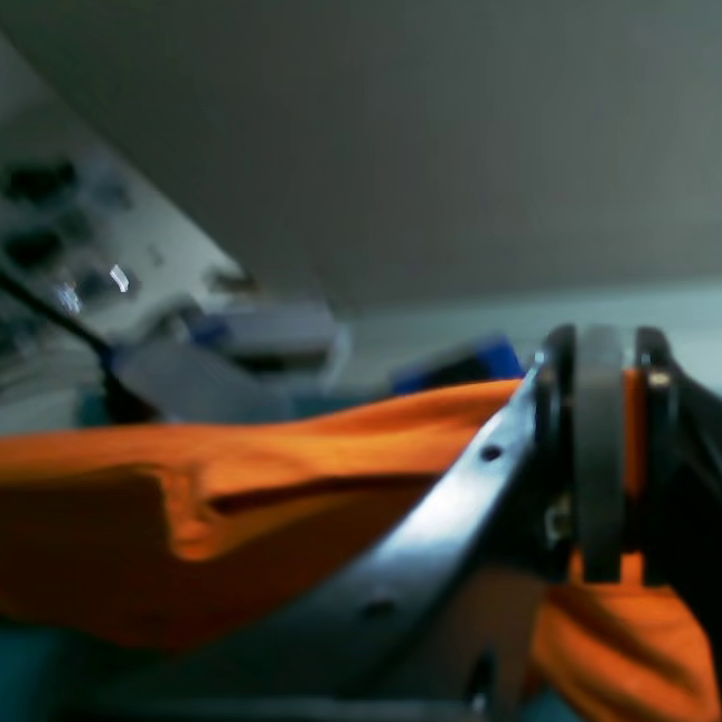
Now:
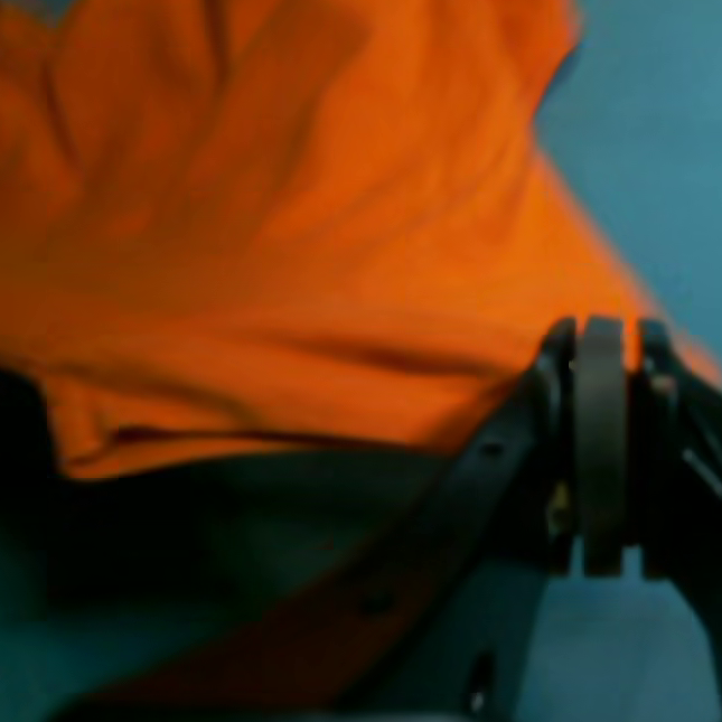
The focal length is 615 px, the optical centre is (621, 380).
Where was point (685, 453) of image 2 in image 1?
on the gripper
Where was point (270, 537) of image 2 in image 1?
out of view
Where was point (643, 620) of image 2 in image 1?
out of view
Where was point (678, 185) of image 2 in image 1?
out of view
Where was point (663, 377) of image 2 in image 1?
on the gripper
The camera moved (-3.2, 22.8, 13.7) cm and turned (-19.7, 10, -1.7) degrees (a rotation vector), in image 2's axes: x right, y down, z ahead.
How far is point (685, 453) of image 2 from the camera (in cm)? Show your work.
Match in image 1: it moves with the camera, so can't triangulate
Estimated depth ≈ 9.1 cm
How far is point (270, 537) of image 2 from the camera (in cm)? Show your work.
Match in image 1: out of view, so can't triangulate
Estimated depth ≈ 25.9 cm
